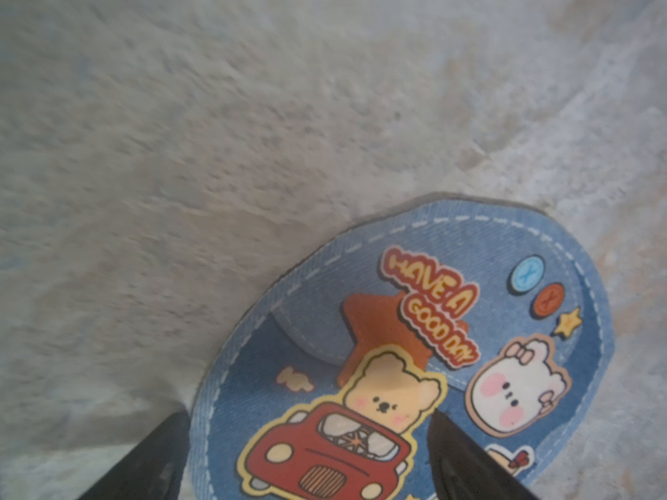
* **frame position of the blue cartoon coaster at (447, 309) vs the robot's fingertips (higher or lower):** higher
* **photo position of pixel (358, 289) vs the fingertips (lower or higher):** higher
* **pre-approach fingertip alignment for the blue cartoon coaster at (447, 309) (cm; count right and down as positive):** [4.6, -2.9]
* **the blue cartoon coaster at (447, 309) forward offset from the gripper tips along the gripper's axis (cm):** 1.6
